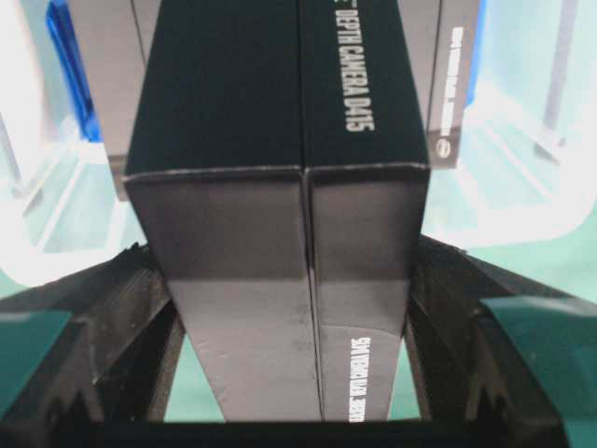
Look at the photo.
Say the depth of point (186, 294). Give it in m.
Around 0.124 m.

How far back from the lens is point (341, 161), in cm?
Roughly 9.9 cm.

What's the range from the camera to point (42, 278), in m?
About 0.308 m.

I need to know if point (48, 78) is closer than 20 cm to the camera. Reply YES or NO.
NO.

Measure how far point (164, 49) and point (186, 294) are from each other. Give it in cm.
Around 5.0 cm, point to point.

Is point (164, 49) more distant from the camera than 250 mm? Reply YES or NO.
NO.

